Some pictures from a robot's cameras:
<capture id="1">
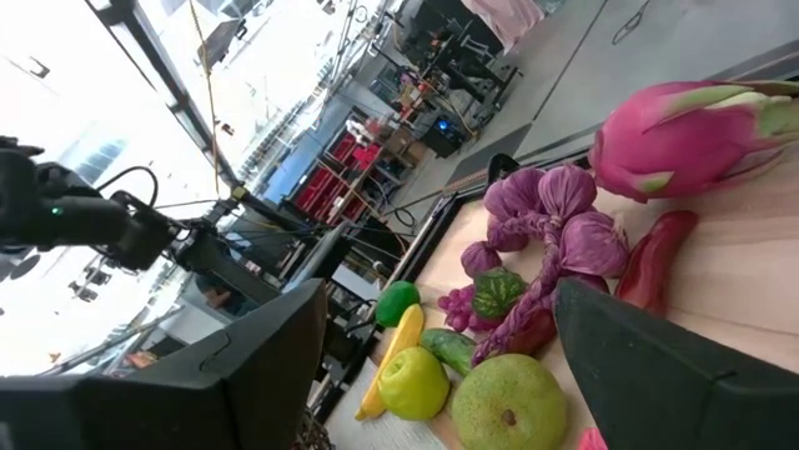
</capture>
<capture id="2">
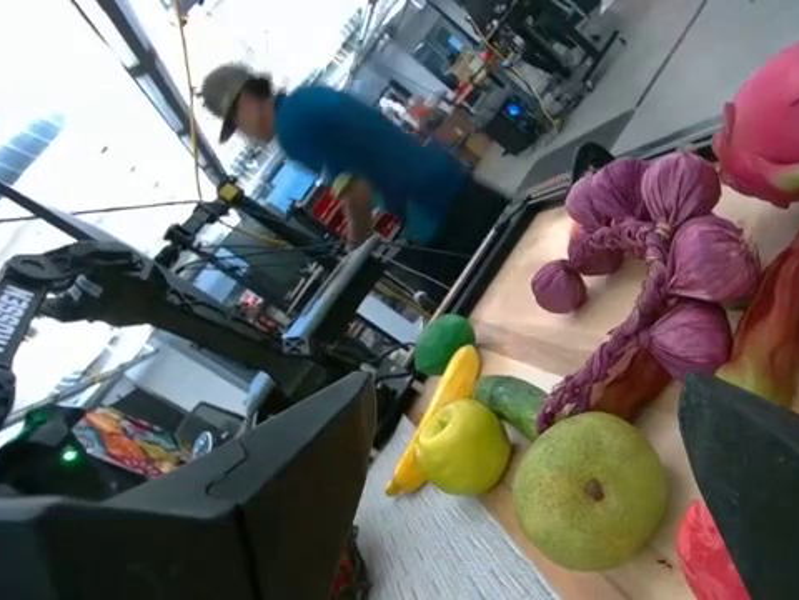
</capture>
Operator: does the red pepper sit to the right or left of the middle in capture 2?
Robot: Right.
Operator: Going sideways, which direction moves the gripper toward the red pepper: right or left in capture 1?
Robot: Right.
